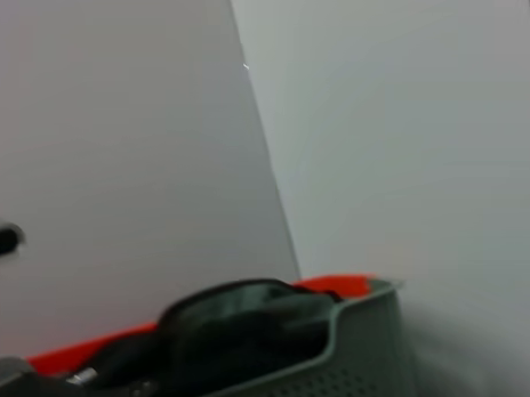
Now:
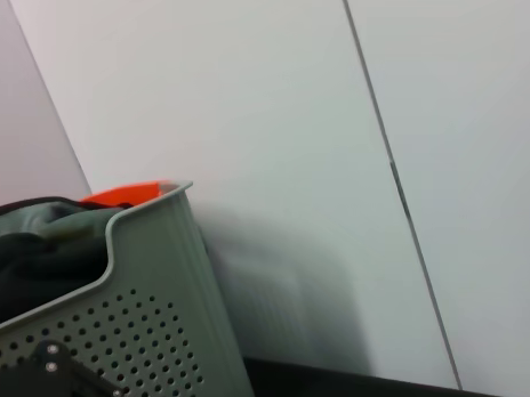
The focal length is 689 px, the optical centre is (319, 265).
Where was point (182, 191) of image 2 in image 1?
[394, 289]
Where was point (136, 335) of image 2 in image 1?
out of view
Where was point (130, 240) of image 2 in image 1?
[346, 326]
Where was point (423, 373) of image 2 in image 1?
out of view
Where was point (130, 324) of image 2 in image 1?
out of view
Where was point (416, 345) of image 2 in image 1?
out of view
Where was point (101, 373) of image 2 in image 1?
out of view
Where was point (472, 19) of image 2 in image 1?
out of view
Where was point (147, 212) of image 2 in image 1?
[363, 304]
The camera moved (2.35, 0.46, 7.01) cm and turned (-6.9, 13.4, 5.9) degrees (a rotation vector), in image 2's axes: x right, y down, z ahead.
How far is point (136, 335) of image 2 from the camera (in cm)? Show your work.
In image 1: out of view, so can't triangulate
Depth ≈ 48.5 cm
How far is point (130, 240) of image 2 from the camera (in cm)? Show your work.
In image 1: (346, 326)
Lens distortion: small
With the camera's turn undone = (346, 326) rotated by (6.9, -13.4, -5.9) degrees = (185, 248)
Shift in x = 185 - 130 = 55 px
Pixels from centre = 185 - 319 = -134 px
Depth = (focal length · move right - pixels from centre · move ahead) / shift = (689 · 2.35 - (-134) · 7.01) / 55 = (1619.15 - (-939.34)) / 55 = 2558.49 / 55 = 46.5 cm
